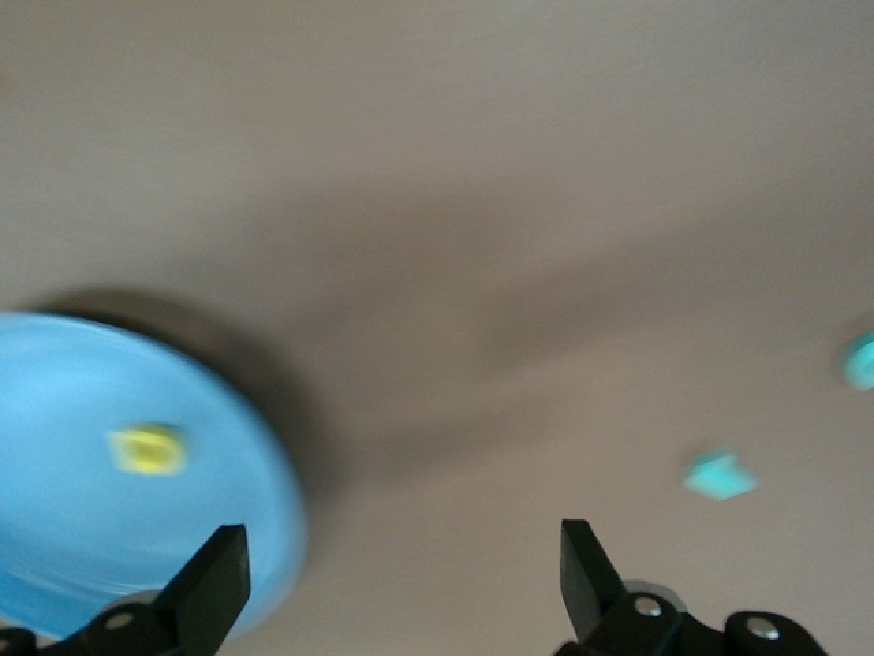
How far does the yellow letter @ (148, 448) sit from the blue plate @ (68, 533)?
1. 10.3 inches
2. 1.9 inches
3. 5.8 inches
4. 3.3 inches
4.
